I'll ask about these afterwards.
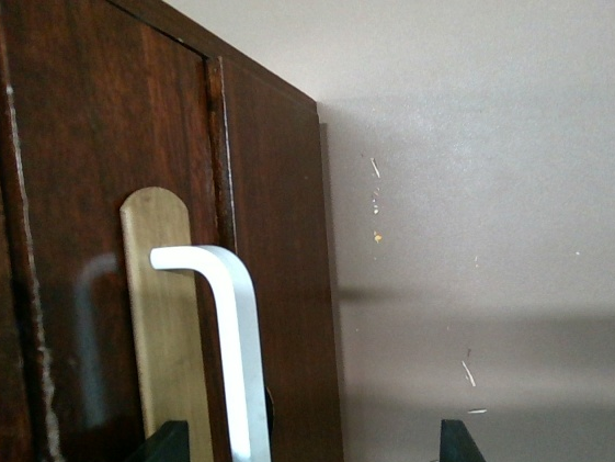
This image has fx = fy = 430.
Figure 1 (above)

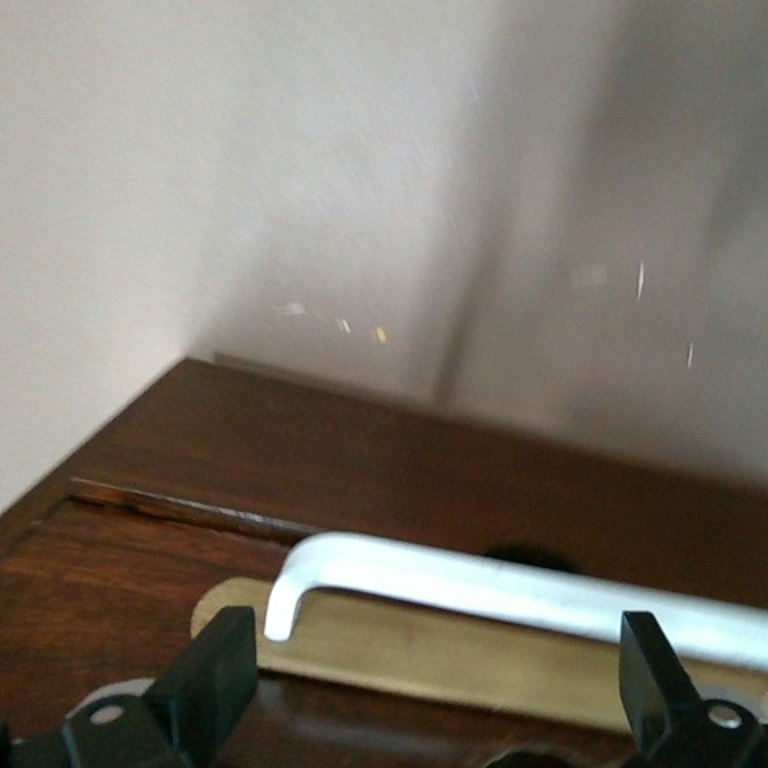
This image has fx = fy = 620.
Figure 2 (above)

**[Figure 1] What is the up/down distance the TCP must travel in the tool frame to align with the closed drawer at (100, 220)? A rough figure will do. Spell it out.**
Eight centimetres up.

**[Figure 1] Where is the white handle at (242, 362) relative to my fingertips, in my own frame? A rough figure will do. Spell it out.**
Two centimetres left, three centimetres up and three centimetres back.

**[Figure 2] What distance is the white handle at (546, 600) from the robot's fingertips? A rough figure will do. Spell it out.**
Three centimetres.

